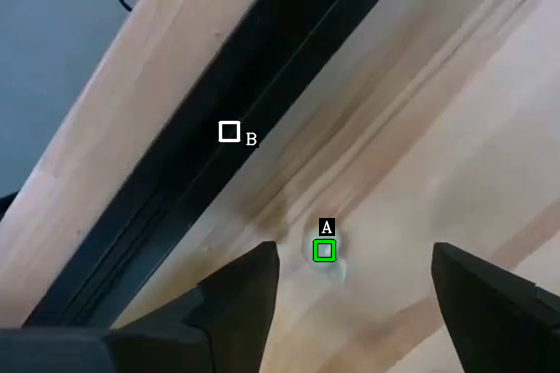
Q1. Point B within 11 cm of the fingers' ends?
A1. yep

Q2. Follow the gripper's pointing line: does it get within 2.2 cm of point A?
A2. yep

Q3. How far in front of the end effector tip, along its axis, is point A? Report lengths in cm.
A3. Estimated 0.7 cm.

